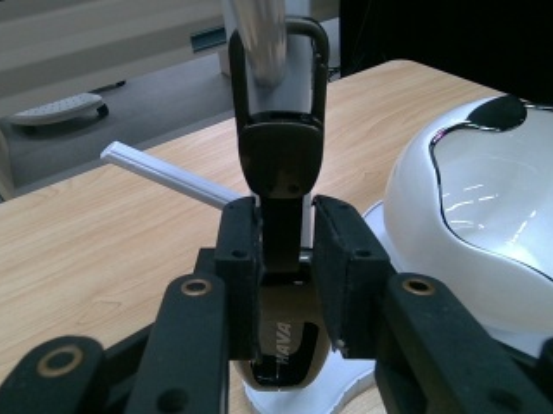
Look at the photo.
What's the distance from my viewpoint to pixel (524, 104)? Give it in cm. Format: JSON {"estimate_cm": 22.5}
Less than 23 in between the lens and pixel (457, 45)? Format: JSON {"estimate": false}
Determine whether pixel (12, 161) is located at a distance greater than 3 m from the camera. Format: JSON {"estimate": false}
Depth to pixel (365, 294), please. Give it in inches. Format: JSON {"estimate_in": 3.1}
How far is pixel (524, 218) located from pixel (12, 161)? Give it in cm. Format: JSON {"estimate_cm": 181.5}
